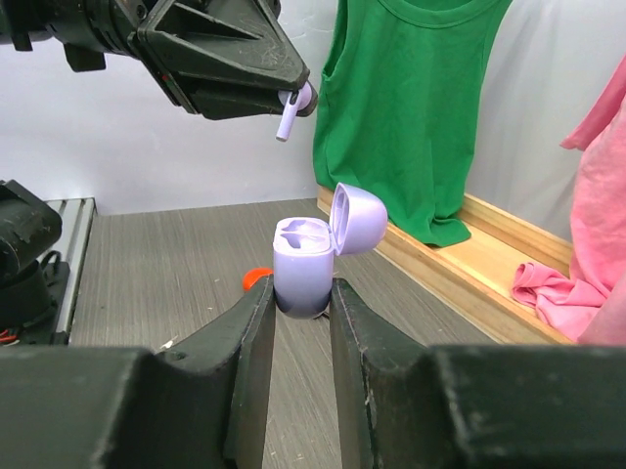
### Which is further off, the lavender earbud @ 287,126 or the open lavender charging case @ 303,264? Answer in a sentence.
Measured from the camera, the farther of the lavender earbud @ 287,126 and the open lavender charging case @ 303,264 is the lavender earbud.

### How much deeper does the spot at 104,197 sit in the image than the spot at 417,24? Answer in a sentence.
The spot at 104,197 is more remote from the camera than the spot at 417,24 by 12.4 centimetres.

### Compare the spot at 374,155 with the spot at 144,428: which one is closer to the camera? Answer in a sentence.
In the comparison between the spot at 374,155 and the spot at 144,428, the closer to the camera is the spot at 144,428.

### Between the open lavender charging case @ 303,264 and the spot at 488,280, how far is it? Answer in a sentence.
The estimated distance from the open lavender charging case @ 303,264 to the spot at 488,280 is 51.2 centimetres.

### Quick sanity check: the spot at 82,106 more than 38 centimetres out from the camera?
Yep

